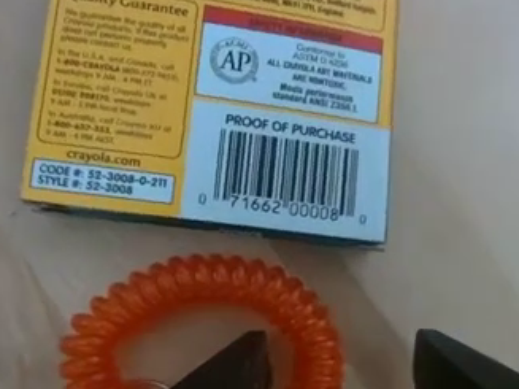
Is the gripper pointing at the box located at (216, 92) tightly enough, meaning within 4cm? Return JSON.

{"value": false}

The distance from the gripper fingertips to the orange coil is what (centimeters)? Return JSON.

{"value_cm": 3.6}

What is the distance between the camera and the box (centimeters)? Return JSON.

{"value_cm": 9.4}

